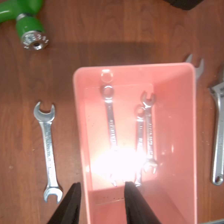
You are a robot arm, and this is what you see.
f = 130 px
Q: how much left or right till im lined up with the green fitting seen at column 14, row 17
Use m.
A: Something like 0.132 m left.
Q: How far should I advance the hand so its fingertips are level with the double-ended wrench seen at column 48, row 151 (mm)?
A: Approx. 109 mm.
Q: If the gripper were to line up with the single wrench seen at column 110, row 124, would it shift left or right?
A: My answer: right.
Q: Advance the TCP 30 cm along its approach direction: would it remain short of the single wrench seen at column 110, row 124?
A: nope
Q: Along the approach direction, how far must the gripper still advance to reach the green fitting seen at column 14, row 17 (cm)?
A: It's 16.1 cm.
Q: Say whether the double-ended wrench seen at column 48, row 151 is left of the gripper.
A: yep
